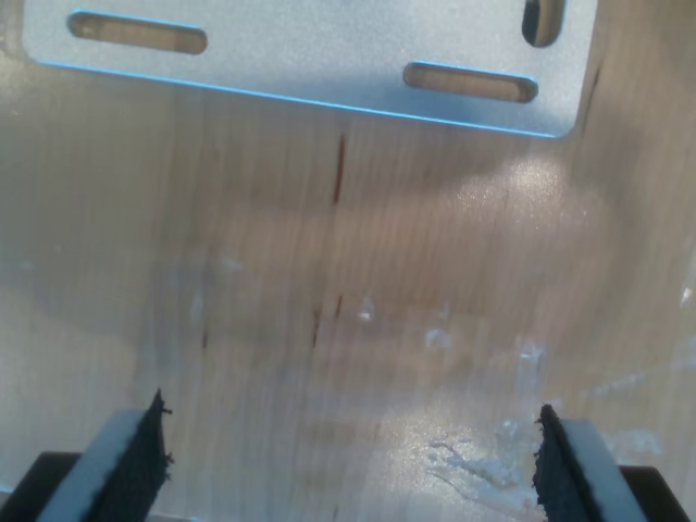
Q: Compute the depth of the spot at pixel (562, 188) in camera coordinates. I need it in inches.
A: 6.6
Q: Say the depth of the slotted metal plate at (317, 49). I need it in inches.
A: 6.2
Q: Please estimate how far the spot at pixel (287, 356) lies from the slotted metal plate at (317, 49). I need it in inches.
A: 3.0
